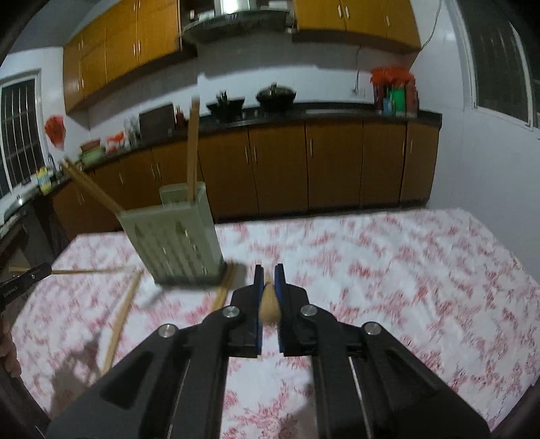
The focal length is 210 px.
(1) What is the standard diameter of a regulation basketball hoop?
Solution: 18 inches (about 46 centimetres)
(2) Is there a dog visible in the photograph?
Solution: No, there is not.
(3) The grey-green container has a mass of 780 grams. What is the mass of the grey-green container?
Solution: 780 grams
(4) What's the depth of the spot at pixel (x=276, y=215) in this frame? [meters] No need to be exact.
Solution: It's about 1.6 m away.
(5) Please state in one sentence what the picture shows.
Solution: The picture shows dark gripper parts facing a floral-patterned surface with a grey-green container and wooden sticks, with kitchen cabinets behind.
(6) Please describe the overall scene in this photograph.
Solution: The photograph shows a kitchen-like room with wooden cabinets, a dark countertop and pale walls. In front of the cabinets, a grey-green container and several long wooden pieces stand or lie on a light surface with a floral pattern. Dark gripper parts are visible along the bottom of the view.
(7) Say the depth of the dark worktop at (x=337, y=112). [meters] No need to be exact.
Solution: That's 1.3 m.
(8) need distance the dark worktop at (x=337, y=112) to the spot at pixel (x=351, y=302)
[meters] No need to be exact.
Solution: I'd say 1.4 m.
